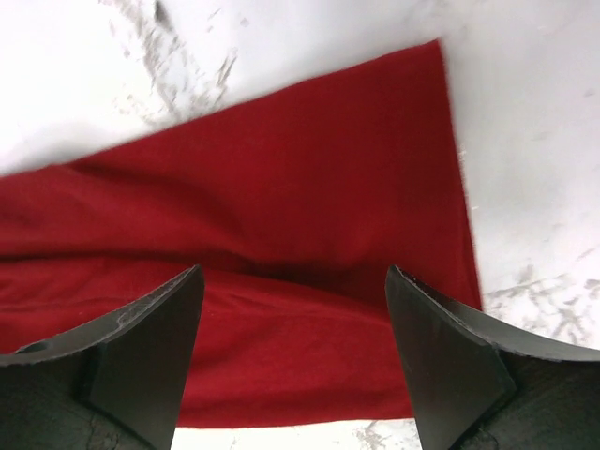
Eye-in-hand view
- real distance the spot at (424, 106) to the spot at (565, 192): 74mm
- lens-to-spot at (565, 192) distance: 160mm
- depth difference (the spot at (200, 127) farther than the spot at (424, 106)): 26mm
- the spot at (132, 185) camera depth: 206mm
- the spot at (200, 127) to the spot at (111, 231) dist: 90mm
